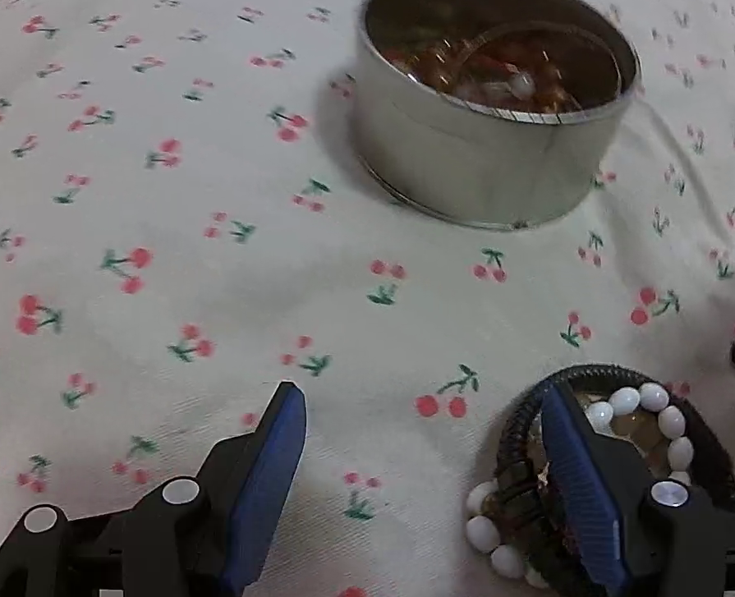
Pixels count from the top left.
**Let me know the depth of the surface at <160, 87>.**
174 mm

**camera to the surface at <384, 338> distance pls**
137 mm

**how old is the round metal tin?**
Can't tell its age from a photo.

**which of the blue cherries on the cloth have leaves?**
The cherries printed on the cloth are pinkish-red, not blue.

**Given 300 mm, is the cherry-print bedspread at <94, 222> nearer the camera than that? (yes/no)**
Yes

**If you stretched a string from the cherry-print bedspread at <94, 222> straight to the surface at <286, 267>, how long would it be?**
67 mm

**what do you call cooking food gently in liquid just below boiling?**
Simmering

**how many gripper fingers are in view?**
Two

